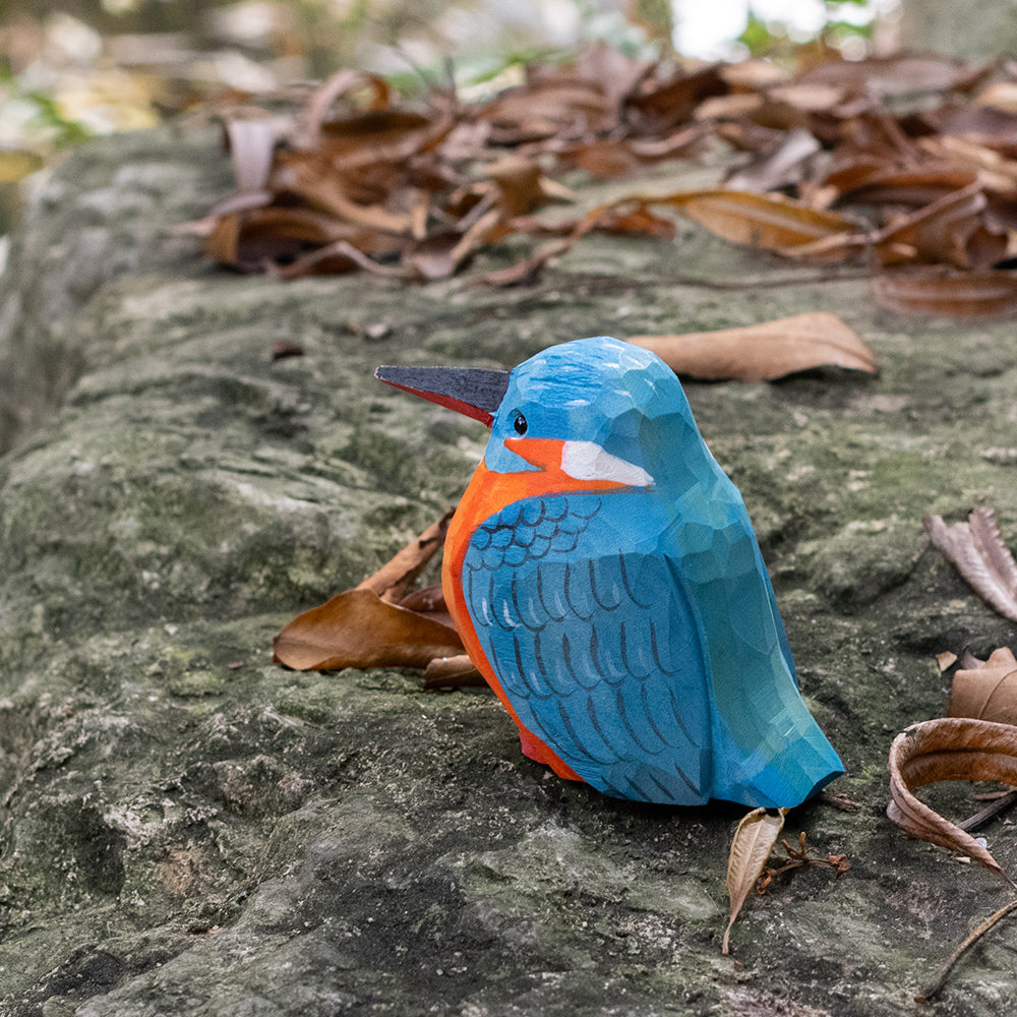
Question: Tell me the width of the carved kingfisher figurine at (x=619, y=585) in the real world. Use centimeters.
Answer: 4.9 centimeters wide.

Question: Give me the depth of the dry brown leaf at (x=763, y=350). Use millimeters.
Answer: Estimated at 378 millimeters.

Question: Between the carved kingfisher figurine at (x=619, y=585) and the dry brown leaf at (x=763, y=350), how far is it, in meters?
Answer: They're about 0.142 meters apart.

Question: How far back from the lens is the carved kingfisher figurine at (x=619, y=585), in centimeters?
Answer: The camera is 25.2 centimeters from the carved kingfisher figurine at (x=619, y=585).

